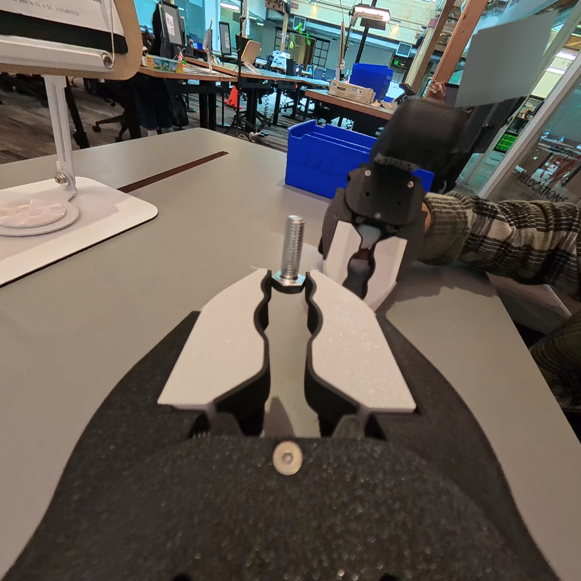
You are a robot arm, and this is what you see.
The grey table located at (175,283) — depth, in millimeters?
257 mm

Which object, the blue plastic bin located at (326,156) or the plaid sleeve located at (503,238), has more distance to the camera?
the blue plastic bin

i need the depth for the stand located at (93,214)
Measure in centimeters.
31 cm

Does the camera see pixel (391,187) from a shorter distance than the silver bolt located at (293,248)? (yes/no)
no

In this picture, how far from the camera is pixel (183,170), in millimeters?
475 mm

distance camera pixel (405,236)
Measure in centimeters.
23 cm

